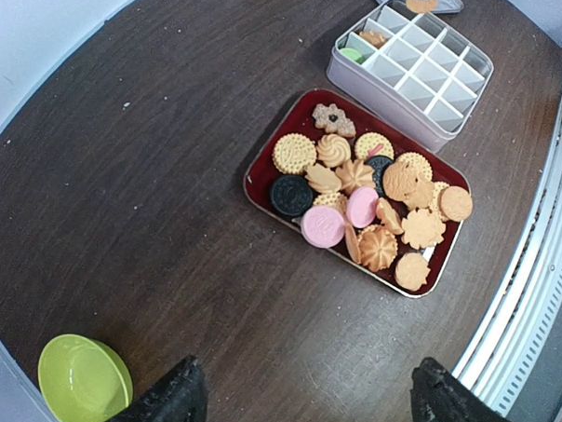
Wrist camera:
Tell me if the lime green bowl at (86, 382) is up or down from the tan cookie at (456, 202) in this photo.
down

Which way across the photo must the tan cookie be dragged so that it reaches the lime green bowl at (86, 382)? Answer right or left.
left

Tell me: right or left, which direction moves the gripper toward the dark red tray at (261, 174)?
left

gripper goes 60 centimeters forward, fingertips short of the dark red tray at (261, 174)?
Nope.

